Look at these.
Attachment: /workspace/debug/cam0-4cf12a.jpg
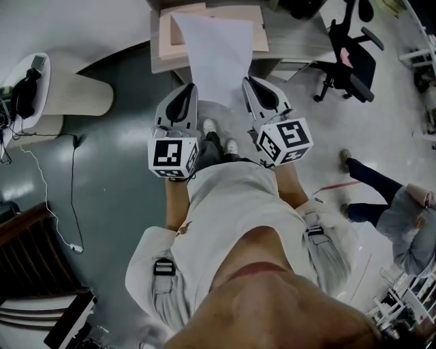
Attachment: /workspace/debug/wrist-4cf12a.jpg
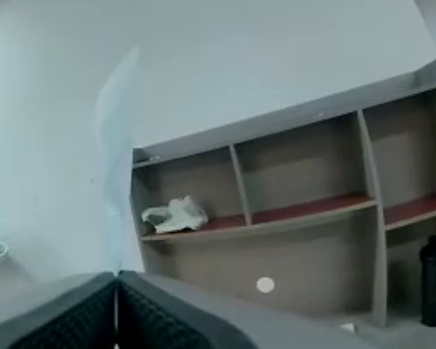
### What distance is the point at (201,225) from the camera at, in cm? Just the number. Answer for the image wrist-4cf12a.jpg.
73.0

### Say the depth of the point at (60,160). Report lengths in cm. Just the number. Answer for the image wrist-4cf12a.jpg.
90.7

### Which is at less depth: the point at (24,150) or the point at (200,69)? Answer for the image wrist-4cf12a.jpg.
point at (200,69)

